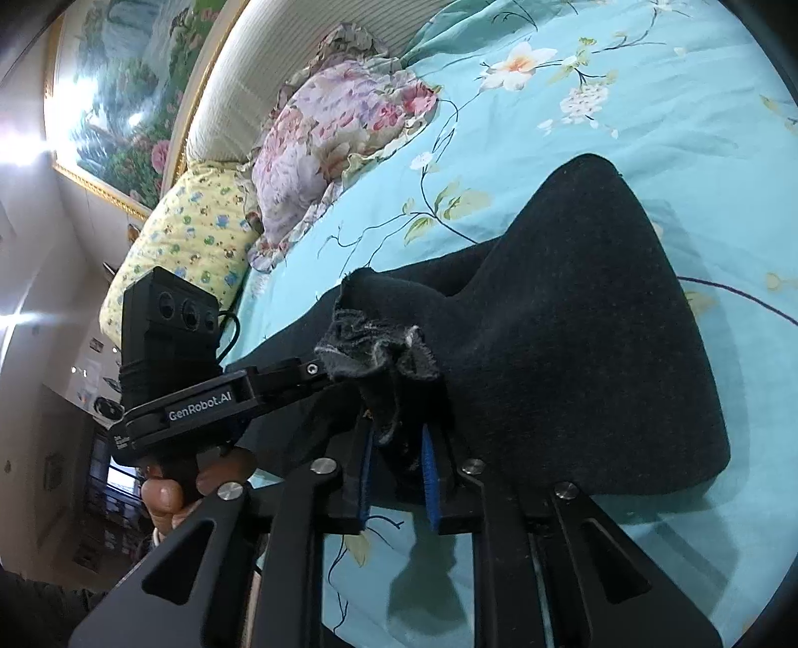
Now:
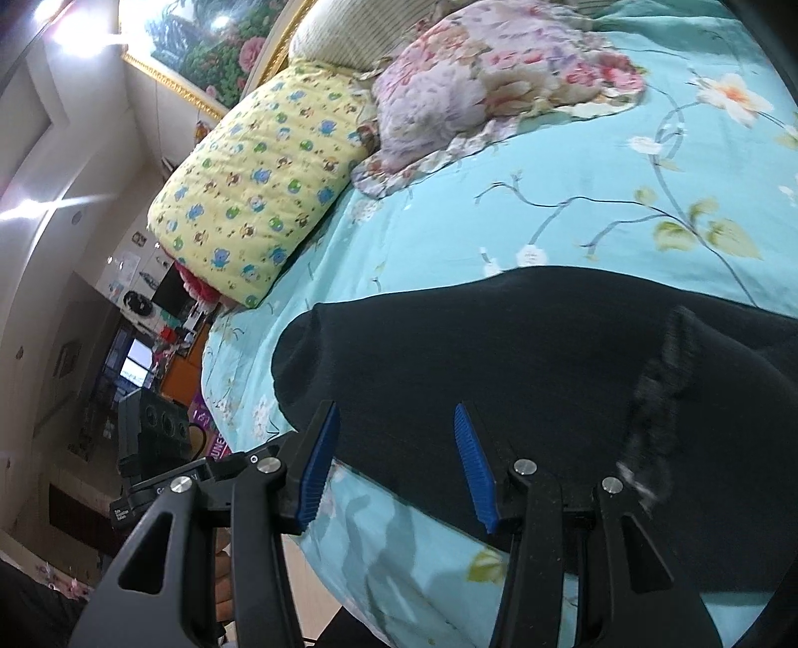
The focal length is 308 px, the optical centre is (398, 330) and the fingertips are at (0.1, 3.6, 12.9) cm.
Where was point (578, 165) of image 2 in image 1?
[373, 201]
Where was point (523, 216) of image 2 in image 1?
[339, 257]
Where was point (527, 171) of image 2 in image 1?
[345, 220]
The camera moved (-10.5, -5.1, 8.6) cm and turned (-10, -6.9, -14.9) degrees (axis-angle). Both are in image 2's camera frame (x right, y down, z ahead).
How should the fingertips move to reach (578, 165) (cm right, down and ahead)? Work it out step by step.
Match in image 1: (373, 201)
Lens distortion: too large to triangulate
Estimated depth ≈ 21.1 cm
Right of the camera ≈ 16.1 cm
Down from the camera ≈ -14.8 cm
Offset = (right, down, depth) - fingertips = (16.1, -14.8, 21.1) - (0.1, 3.6, 12.9) = (16.0, -18.4, 8.2) cm
Between the fingers? no
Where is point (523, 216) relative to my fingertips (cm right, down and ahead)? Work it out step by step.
Match in image 1: (339, 257)
Lens distortion: too large to triangulate
Estimated depth ≈ 23.5 cm
Right of the camera ≈ 10.7 cm
Down from the camera ≈ -9.8 cm
Offset = (right, down, depth) - fingertips = (10.7, -9.8, 23.5) - (0.1, 3.6, 12.9) = (10.6, -13.4, 10.6) cm
Between the fingers? no
